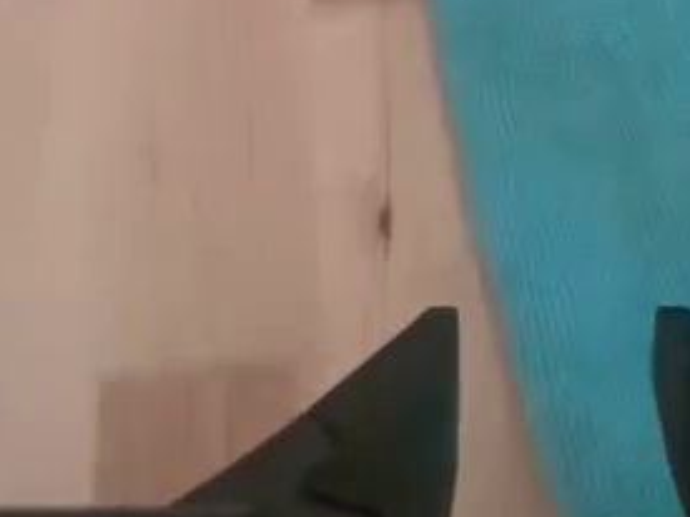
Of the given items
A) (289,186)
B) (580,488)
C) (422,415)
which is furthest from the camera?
(289,186)

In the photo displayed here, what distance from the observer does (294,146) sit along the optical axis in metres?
0.170

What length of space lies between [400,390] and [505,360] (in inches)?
3.07

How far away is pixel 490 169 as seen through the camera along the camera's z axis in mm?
162

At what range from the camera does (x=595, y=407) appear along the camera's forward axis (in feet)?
0.485

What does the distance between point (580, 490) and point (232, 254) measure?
80 mm

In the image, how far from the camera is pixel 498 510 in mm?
147

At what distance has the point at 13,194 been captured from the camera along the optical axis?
0.177 metres

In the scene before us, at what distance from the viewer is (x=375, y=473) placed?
64mm

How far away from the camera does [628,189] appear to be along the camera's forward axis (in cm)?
15.6

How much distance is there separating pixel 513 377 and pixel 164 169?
0.082 m

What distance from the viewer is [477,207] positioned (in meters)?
0.160

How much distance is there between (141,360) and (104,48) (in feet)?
0.223

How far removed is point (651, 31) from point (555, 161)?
3.7cm

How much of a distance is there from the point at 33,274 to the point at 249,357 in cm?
4.7

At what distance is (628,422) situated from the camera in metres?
0.146

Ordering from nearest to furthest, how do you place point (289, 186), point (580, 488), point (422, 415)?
1. point (422, 415)
2. point (580, 488)
3. point (289, 186)

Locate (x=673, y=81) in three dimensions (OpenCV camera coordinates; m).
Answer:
(0.068, -0.037, 0.160)

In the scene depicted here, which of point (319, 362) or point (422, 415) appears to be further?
point (319, 362)

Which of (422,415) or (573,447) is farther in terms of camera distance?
(573,447)

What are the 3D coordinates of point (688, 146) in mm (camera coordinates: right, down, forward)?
(70, -22, 156)

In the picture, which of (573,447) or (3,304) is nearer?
(573,447)

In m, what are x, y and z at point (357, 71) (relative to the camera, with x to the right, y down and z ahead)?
(0.003, -0.039, 0.172)
